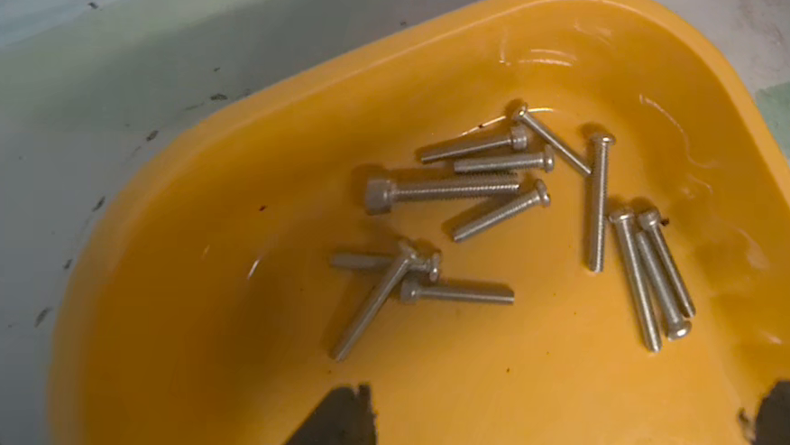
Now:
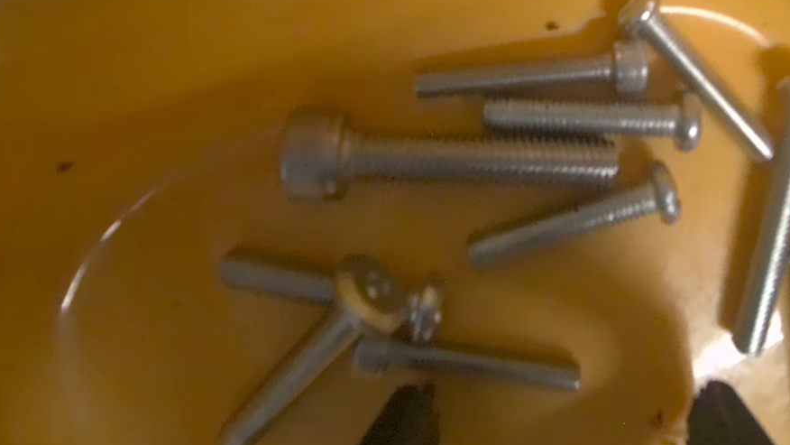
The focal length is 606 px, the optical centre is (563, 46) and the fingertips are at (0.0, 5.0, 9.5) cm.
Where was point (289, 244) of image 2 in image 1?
[360, 243]
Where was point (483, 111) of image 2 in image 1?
[452, 165]
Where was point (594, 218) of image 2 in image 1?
[510, 210]
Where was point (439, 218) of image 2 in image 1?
[435, 216]
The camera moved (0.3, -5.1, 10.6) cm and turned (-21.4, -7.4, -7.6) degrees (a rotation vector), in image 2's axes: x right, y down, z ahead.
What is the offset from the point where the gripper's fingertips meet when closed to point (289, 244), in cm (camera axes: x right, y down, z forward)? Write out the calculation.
In image 1: (360, 243)
Lens distortion: small
Without the rotation = (360, 243) rotated by (21.4, 7.4, 7.6) degrees = (443, -13)
Shift in y = -13 - 244 = -257 px
Pixels from centre = -13 - 46 = -59 px
Depth = (focal length * move down - pixels from centre * move ahead) / shift = (606 * (-5.1) - (-59) * 10.6) / (-257) = (-3090.6 - (-625.4)) / (-257) = -2465.2 / (-257) = 9.6 cm
Right of the camera: about -4.3 cm
Down from the camera: about 2.9 cm
Offset = (right, down, depth) - fingertips = (-4.3, 2.9, 9.6) - (0.0, 5.0, 9.5) = (-4.3, -2.1, 0.1) cm
Between the fingers? no
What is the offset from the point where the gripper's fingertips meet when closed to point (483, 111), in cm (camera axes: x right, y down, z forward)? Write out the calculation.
In image 1: (452, 165)
Lens distortion: small
Without the rotation = (452, 165) rotated by (21.4, 7.4, 7.6) degrees = (533, -74)
Shift in y = -74 - 111 = -185 px
Pixels from centre = -74 - 46 = -120 px
Depth = (focal length * move down - pixels from centre * move ahead) / shift = (606 * (-5.1) - (-120) * 10.6) / (-185) = (-3090.6 - (-1272)) / (-185) = -1818.6 / (-185) = 9.8 cm
Right of the camera = (x - centre x) * depth / focal length = (483 - 563) * 9.8 / 606 = -1.3 cm
Down from the camera = (y - centre y) * depth / focal length = (111 - 46) * 9.8 / 606 = 1.1 cm
Offset = (right, down, depth) - fingertips = (-1.3, 1.1, 9.8) - (0.0, 5.0, 9.5) = (-1.3, -3.9, 0.3) cm
Between the fingers? no
